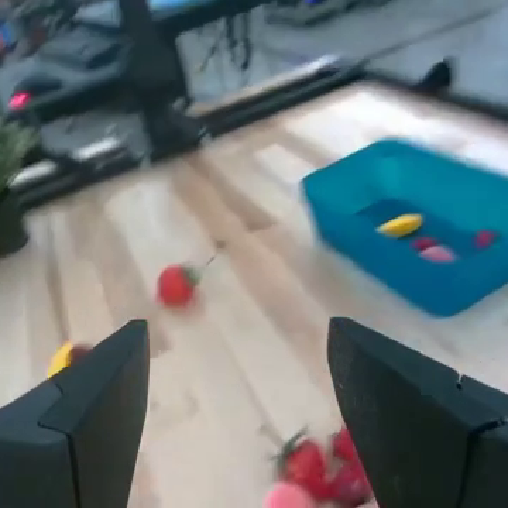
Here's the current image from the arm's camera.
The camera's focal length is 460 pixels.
Which of the red strawberry at (350, 487) or the red strawberry-like berry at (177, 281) survives longer if the picture is cropped downward from its top?
a) the red strawberry-like berry
b) the red strawberry
Answer:
b) the red strawberry
If a person has spotted the red strawberry-like berry, is looking leftward in the picture the right advice for finding the red strawberry at (350, 487)?
a) yes
b) no
Answer:
b) no
Would the red strawberry-like berry sit on the left once the photo is rotated through 180 degrees?
a) yes
b) no
Answer:
b) no
Suppose the image is cut down the middle and the two halves trade places. Would the red strawberry at (350, 487) then sit in the left-hand half?
a) yes
b) no
Answer:
a) yes
Which has less clearance from the photo's top edge, the red strawberry-like berry or the red strawberry at (350, 487)?
a) the red strawberry-like berry
b) the red strawberry
Answer:
a) the red strawberry-like berry
Suppose both were swapped for identical balls at the same spots. Which ball would appear larger, the red strawberry at (350, 487) or the red strawberry-like berry?
a) the red strawberry-like berry
b) the red strawberry
Answer:
b) the red strawberry
